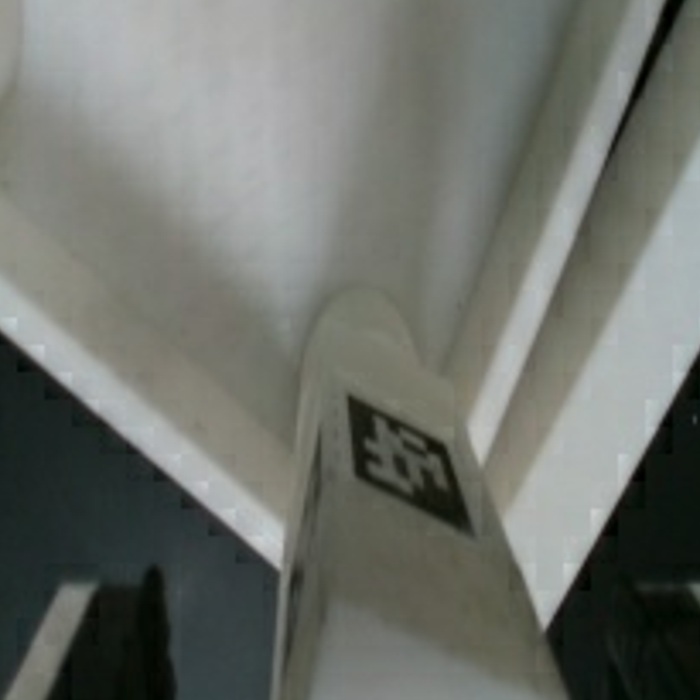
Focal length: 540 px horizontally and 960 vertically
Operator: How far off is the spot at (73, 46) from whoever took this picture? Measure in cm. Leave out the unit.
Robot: 13.2
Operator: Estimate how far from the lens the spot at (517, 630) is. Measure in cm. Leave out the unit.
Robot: 7.0
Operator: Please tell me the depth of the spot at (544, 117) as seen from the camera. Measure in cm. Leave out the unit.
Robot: 14.0
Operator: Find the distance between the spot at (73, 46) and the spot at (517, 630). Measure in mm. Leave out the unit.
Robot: 126
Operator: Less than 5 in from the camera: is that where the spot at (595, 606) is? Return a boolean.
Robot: false
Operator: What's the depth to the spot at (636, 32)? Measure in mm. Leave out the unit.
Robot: 115
